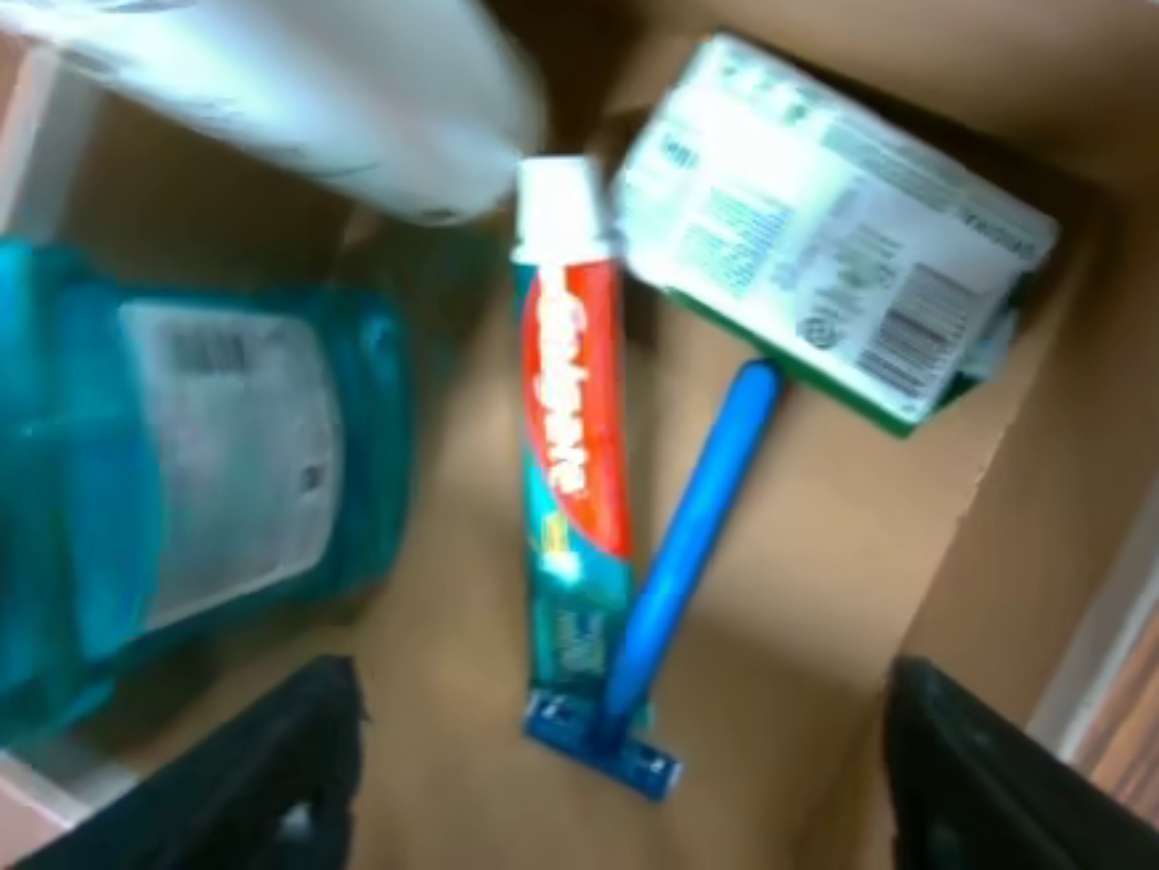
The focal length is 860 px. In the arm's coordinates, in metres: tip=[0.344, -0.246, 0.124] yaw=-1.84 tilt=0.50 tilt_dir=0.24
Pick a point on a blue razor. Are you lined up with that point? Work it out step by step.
Blue razor: at (682, 553)
Spot straight below the gripper: (752, 519)
Offset right in the picture ≈ -0.016 m
Offset up in the picture ≈ -0.007 m
Picture right, in the arm's axes = (cos(yaw), sin(yaw)) = (cos(-1.84), sin(-1.84)) = (-0.266, -0.964)
Picture up, in the arm's axes = (-sin(yaw), cos(yaw)) = (0.964, -0.266)
Move = offset right * picture right + offset up * picture up = -0.016 * (-0.266, -0.964) + (-0.007) * (0.964, -0.266) = (-0.002, 0.017) m
Target = tip + move = (0.344, -0.246) + (-0.002, 0.017) = (0.342, -0.229) m
Length of the move = sqrt((-0.002)^2 + 0.017^2) = 0.017 m
Lined up (within 0.02 m)? 0.017 < 0.02, so yes
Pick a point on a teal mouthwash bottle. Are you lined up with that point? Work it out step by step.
Teal mouthwash bottle: at (43, 526)
Spot straight below the gripper: (752, 519)
Offset right in the picture ≈ -0.088 m
Offset up in the picture ≈ 0.013 m
Picture right, in the arm's axes = (cos(yaw), sin(yaw)) = (cos(-1.84), sin(-1.84)) = (-0.266, -0.964)
Picture up, in the arm's axes = (-sin(yaw), cos(yaw)) = (0.964, -0.266)
Move = offset right * picture right + offset up * picture up = -0.088 * (-0.266, -0.964) + 0.013 * (0.964, -0.266) = (0.036, 0.081) m
Target = tip + move = (0.344, -0.246) + (0.036, 0.081) = (0.380, -0.165) m
Length of the move = sqrt(0.036^2 + 0.081^2) = 0.089 m
Lined up (within 0.02 m)? 0.089 >= 0.02, so no
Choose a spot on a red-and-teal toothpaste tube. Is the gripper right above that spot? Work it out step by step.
Red-and-teal toothpaste tube: at (571, 446)
Spot straight below the gripper: (752, 519)
Offset right in the picture ≈ -0.039 m
Offset up in the picture ≈ 0.019 m
Picture right, in the arm's axes = (cos(yaw), sin(yaw)) = (cos(-1.84), sin(-1.84)) = (-0.266, -0.964)
Picture up, in the arm's axes = (-sin(yaw), cos(yaw)) = (0.964, -0.266)
Move = offset right * picture right + offset up * picture up = -0.039 * (-0.266, -0.964) + 0.019 * (0.964, -0.266) = (0.029, 0.033) m
Target = tip + move = (0.344, -0.246) + (0.029, 0.033) = (0.373, -0.213) m
Length of the move = sqrt(0.029^2 + 0.033^2) = 0.044 m
Lined up (within 0.02 m)? 0.044 >= 0.02, so no
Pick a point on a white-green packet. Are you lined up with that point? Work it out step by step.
White-green packet: at (842, 232)
Spot straight below the gripper: (752, 519)
Offset right in the picture ≈ 0.022 m
Offset up in the picture ≈ 0.067 m
Picture right, in the arm's axes = (cos(yaw), sin(yaw)) = (cos(-1.84), sin(-1.84)) = (-0.266, -0.964)
Picture up, in the arm's axes = (-sin(yaw), cos(yaw)) = (0.964, -0.266)
Move = offset right * picture right + offset up * picture up = 0.022 * (-0.266, -0.964) + 0.067 * (0.964, -0.266) = (0.059, -0.039) m
Target = tip + move = (0.344, -0.246) + (0.059, -0.039) = (0.403, -0.285) m
Length of the move = sqrt(0.059^2 + (-0.039)^2) = 0.071 m
Lined up (within 0.02 m)? 0.071 >= 0.02, so no
